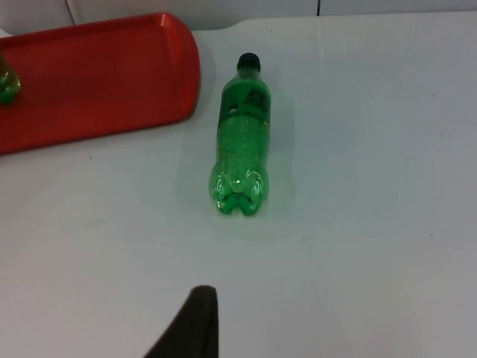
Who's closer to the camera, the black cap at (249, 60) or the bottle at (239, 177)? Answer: the bottle
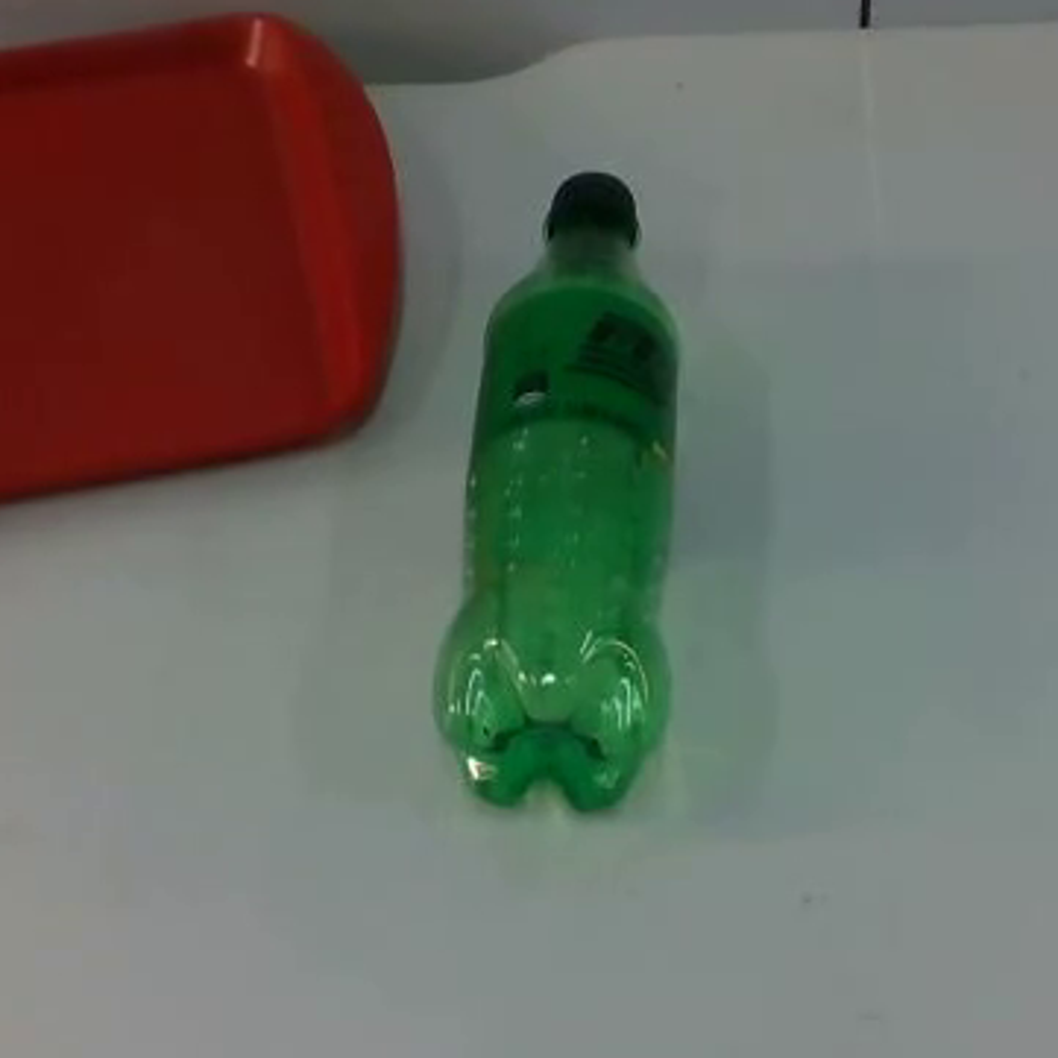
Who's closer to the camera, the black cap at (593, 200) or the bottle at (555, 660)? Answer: the bottle
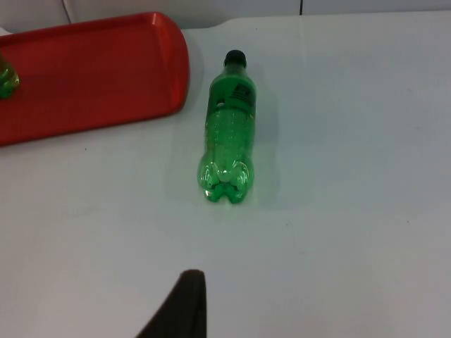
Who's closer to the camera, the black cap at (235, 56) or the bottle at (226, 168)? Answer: the bottle
